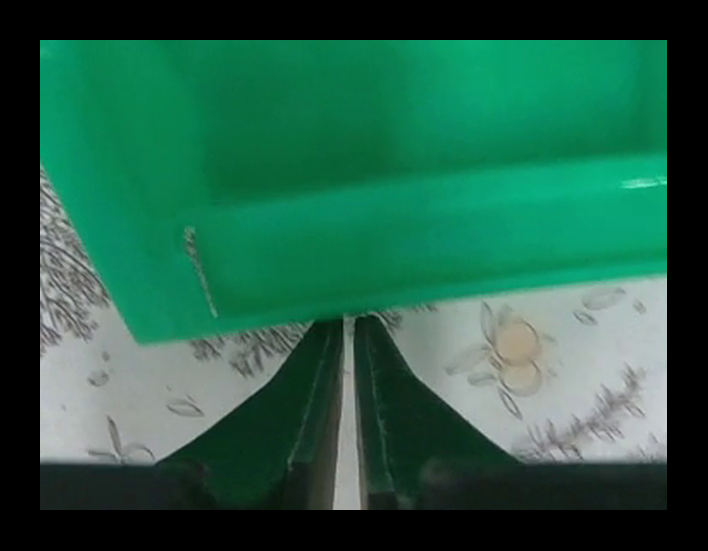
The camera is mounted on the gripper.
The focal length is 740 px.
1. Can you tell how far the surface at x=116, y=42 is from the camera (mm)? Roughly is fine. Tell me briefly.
102 millimeters, roughly.
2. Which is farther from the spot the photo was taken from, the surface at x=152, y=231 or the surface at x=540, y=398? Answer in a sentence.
My answer is the surface at x=540, y=398.
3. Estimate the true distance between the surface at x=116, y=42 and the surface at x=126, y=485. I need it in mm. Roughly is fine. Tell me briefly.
approx 83 millimeters
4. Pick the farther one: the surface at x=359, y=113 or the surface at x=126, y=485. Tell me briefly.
The surface at x=359, y=113.
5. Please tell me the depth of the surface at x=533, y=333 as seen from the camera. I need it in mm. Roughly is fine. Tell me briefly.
Approximately 165 millimeters.
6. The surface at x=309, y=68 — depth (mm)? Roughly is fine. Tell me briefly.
Roughly 158 millimeters.
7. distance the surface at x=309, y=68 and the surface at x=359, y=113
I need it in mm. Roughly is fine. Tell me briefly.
Straight line: 14 millimeters.
